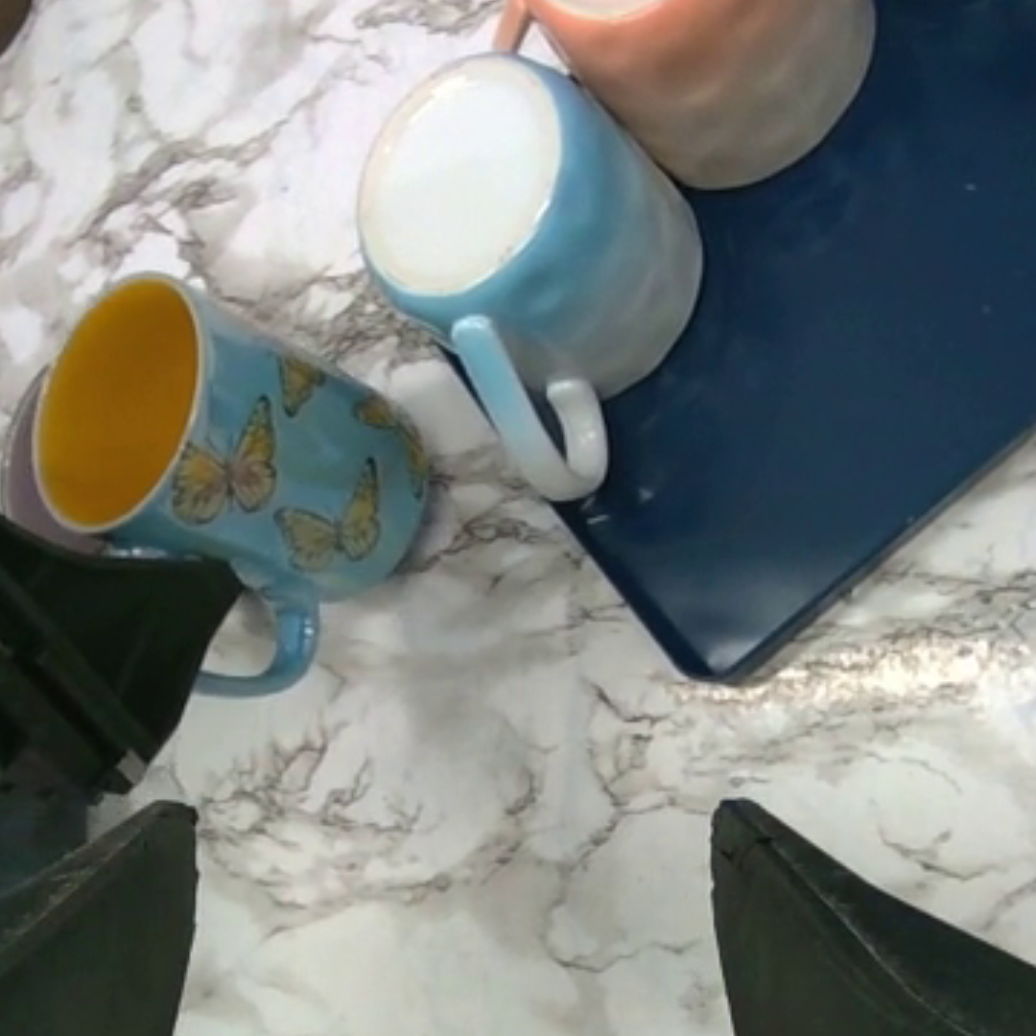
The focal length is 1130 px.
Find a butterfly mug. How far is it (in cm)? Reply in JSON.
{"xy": [197, 438], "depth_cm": 33.4}
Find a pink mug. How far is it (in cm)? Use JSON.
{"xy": [729, 79], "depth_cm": 32.7}
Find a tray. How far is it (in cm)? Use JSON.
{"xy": [913, 294], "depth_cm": 34.9}
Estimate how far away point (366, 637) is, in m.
0.464
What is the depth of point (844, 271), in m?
0.361
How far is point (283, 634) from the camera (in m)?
0.421
